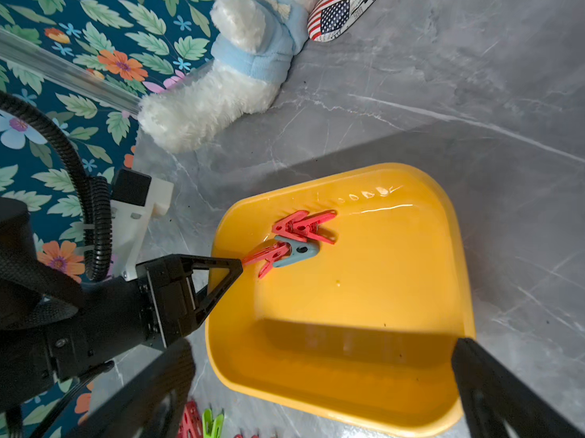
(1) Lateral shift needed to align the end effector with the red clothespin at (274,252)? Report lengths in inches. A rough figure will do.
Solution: Left: 2 inches.
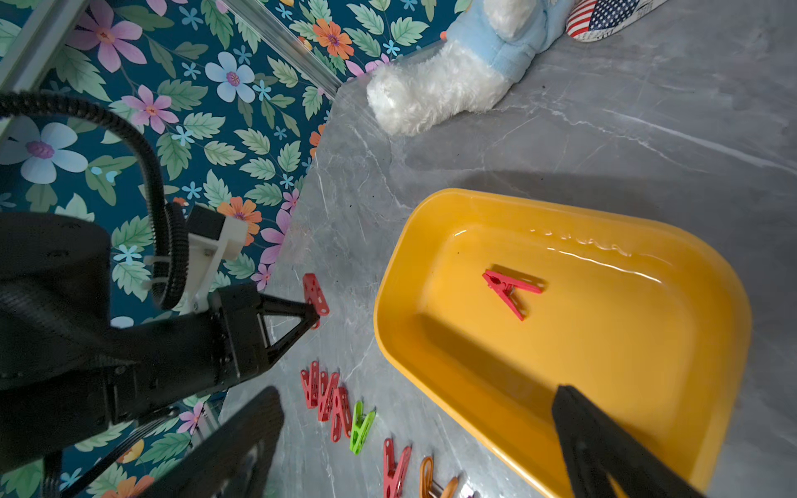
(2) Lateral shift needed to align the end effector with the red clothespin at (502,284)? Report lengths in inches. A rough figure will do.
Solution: Right: 3 inches.
